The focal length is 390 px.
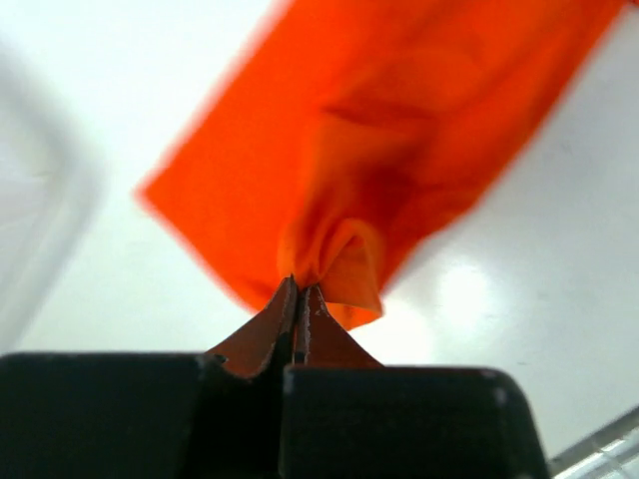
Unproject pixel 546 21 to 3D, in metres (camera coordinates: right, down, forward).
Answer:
(0.148, -0.143, 0.250)

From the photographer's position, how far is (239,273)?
0.333 meters

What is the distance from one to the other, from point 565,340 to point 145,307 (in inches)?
15.14

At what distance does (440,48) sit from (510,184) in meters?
0.111

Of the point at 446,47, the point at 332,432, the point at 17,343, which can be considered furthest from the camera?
the point at 17,343

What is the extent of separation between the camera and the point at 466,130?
0.903 ft

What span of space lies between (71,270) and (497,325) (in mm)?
426

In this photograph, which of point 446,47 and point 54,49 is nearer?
point 446,47

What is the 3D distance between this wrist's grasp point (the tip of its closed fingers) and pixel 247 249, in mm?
183

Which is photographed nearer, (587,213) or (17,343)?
(587,213)

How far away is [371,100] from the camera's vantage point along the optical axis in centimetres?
28.0

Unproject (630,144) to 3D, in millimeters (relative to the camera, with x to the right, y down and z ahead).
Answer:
(216, -68, 267)

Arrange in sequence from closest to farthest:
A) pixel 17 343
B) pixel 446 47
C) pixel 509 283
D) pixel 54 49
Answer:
1. pixel 446 47
2. pixel 509 283
3. pixel 54 49
4. pixel 17 343

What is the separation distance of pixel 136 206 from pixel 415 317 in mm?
284

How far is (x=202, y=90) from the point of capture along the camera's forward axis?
13.46 inches

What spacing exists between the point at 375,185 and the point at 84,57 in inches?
12.03

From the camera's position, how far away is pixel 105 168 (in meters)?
0.383

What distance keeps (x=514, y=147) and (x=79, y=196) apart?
0.403 m

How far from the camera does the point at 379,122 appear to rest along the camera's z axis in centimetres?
28.2

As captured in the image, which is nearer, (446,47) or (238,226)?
(446,47)

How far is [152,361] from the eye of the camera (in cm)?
3.4

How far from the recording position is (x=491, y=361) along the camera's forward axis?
0.319 m

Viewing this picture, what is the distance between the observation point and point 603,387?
300 millimetres

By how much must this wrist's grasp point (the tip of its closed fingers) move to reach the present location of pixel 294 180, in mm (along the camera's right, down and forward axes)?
(-12, -65, 150)

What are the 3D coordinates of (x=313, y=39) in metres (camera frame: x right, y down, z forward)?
(-0.004, -0.147, 0.282)

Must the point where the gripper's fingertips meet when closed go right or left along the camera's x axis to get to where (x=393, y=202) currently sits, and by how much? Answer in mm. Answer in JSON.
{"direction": "right", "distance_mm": 64}

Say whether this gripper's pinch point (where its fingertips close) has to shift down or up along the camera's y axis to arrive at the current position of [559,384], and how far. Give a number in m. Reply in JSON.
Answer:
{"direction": "down", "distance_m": 0.096}
